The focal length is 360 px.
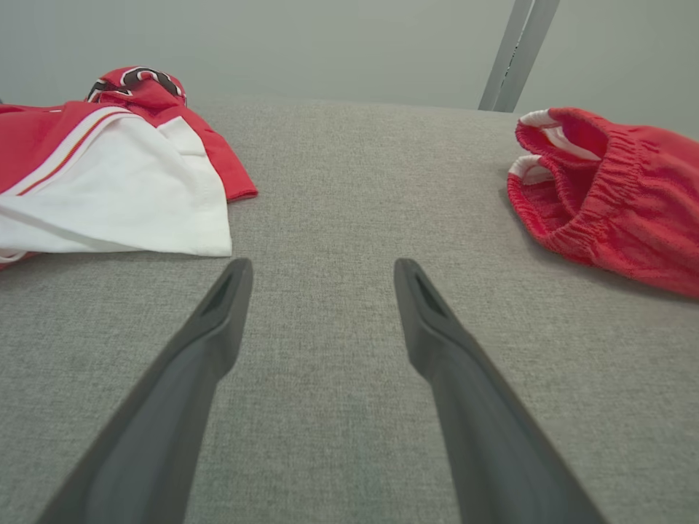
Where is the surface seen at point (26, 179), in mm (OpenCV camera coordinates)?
(-185, -47, 180)

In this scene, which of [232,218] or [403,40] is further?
[403,40]

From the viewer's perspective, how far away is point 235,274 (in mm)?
94

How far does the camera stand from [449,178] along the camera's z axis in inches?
10.55

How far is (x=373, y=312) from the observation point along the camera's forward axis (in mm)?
179

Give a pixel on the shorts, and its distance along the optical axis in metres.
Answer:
(646,211), 0.192 metres

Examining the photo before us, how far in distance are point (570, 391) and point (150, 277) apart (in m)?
0.207

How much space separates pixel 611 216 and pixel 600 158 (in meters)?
0.047

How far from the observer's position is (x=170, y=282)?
17.6 centimetres

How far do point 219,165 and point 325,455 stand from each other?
0.181 metres

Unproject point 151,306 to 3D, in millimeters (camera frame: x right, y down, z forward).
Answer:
(-97, 22, 165)

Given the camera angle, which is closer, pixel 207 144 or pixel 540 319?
pixel 540 319

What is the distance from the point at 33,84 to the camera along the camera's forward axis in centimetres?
59.6

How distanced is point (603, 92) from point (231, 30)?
722 millimetres

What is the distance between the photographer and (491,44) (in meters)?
0.647

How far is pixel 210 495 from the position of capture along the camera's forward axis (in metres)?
0.123

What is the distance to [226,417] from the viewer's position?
5.46 inches

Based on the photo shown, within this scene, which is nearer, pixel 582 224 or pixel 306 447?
pixel 306 447
